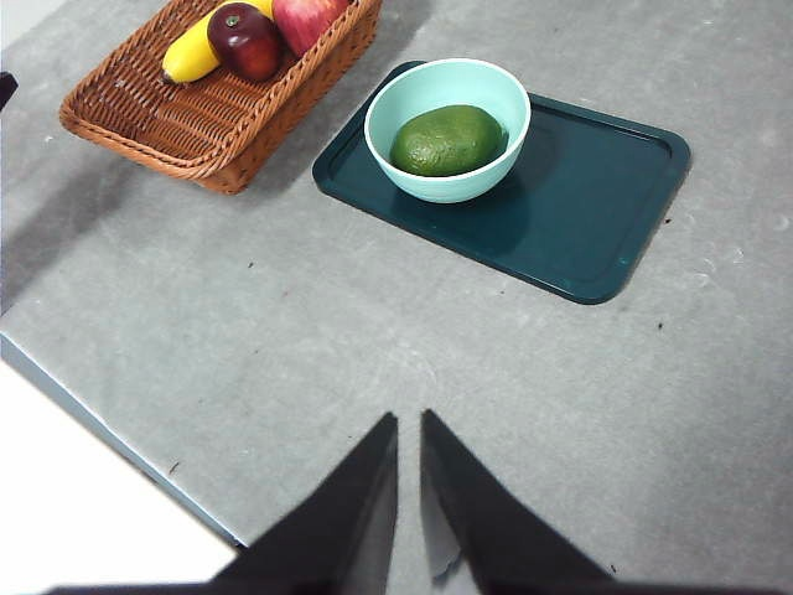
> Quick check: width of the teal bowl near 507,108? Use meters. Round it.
It measures about 0.12 meters.
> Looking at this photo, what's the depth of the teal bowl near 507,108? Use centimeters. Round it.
Roughly 42 centimeters.
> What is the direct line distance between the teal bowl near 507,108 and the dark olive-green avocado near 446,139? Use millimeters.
Around 56 millimeters, point to point.
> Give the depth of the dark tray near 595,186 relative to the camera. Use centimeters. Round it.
The dark tray near 595,186 sits about 42 centimeters away.
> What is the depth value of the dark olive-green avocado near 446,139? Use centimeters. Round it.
It's roughly 40 centimeters from the lens.
